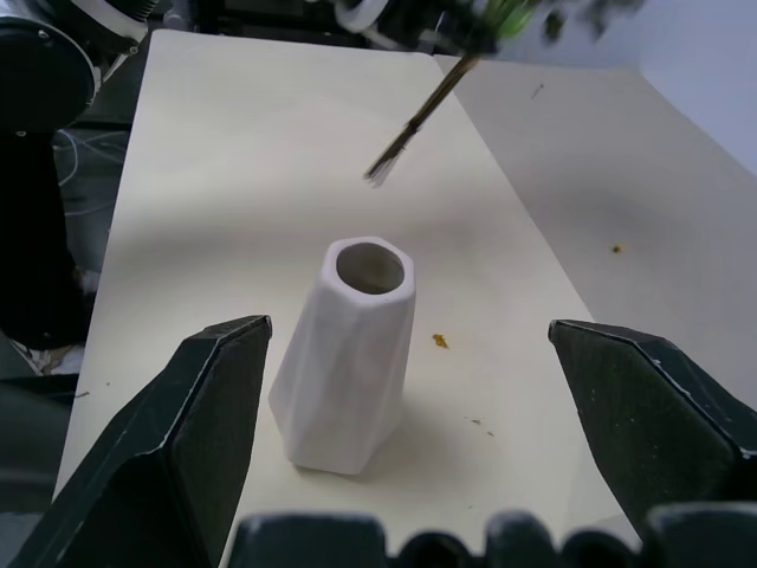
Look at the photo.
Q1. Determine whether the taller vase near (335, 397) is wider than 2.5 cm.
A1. yes

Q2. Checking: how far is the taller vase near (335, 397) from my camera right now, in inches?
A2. approximately 9.0 in

